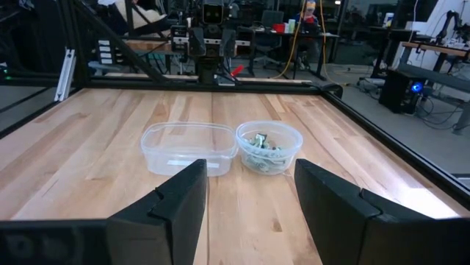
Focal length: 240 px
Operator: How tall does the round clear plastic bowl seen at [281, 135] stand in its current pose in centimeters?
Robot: Approximately 5.3 cm
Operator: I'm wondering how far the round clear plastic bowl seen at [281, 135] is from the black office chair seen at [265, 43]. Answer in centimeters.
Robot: Approximately 347.0 cm
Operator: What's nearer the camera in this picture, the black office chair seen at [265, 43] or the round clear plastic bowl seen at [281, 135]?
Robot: The round clear plastic bowl
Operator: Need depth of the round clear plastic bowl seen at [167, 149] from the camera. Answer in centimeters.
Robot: Approximately 42.0 cm
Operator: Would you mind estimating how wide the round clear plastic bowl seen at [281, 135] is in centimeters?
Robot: Approximately 8.6 cm
